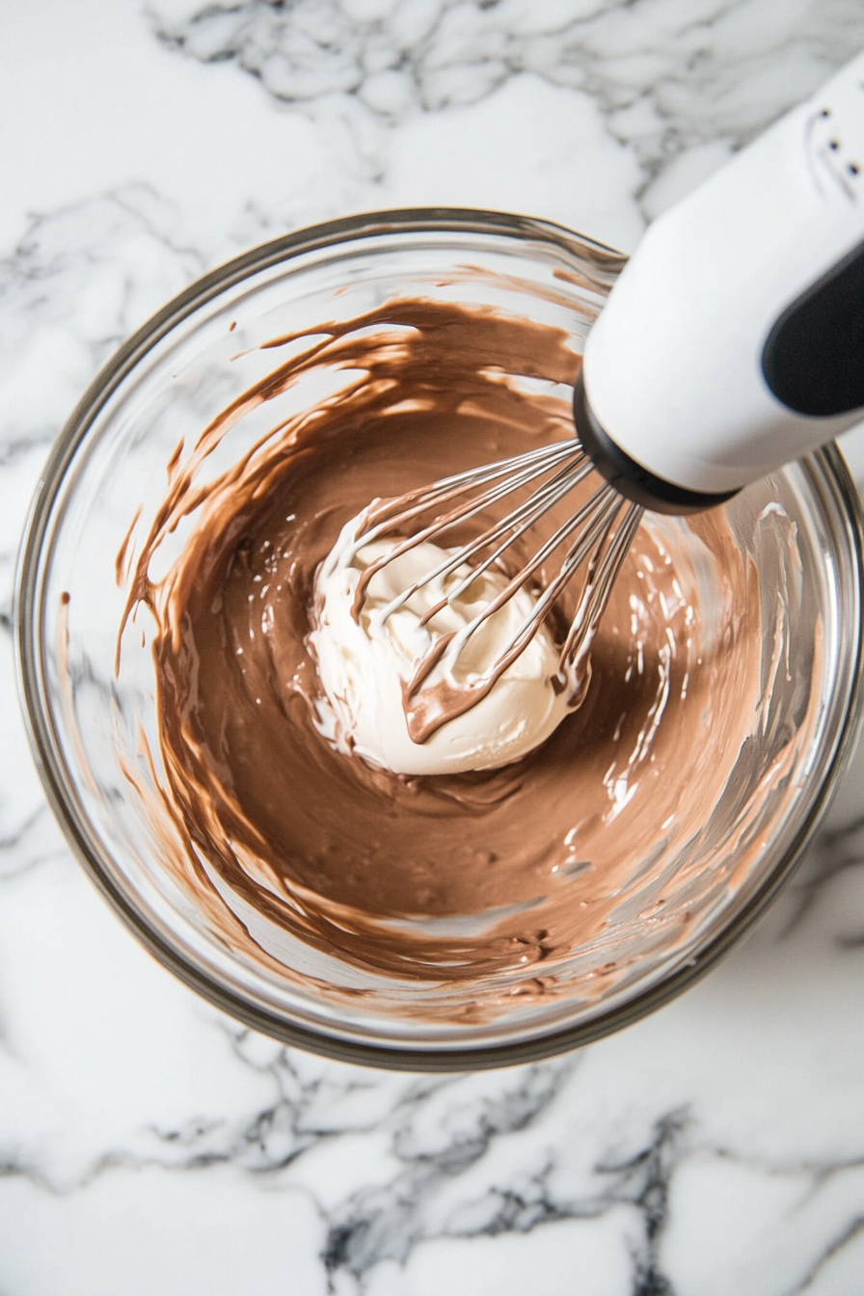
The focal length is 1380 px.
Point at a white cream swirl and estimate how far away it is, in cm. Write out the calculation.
Pixel: (398, 651)
Edge pixels: (317, 596), (546, 737)
Apparent size = √((546 − 317)² + (737 − 596)²) = 269 px
Physical size ≈ 7.7 cm
Distance = focal length × physical size ÷ apparent size = 1380 × 7.7 ÷ 269 = 39.5 cm
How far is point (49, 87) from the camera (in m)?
0.427
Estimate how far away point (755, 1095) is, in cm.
41.3
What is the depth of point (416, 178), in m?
0.418
